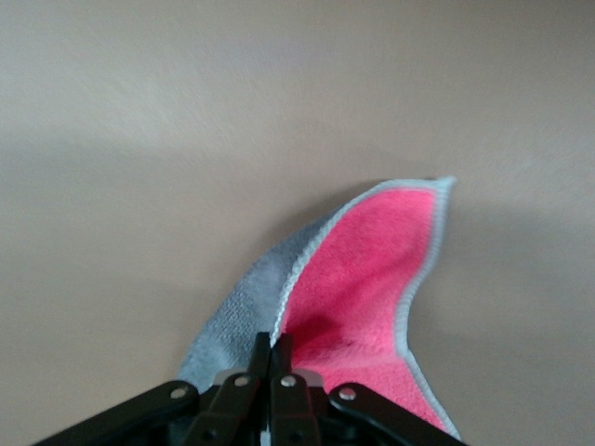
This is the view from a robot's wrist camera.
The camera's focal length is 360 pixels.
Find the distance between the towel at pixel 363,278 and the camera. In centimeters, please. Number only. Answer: 18.4
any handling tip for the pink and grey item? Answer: It's soft and floppy, so pinch it firmly near an edge and move slowly so it doesn't bunch up.
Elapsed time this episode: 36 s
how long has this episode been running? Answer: It has been running for 36 s.
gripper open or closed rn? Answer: closed, pinching the cloth
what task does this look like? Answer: picking up or folding a cloth
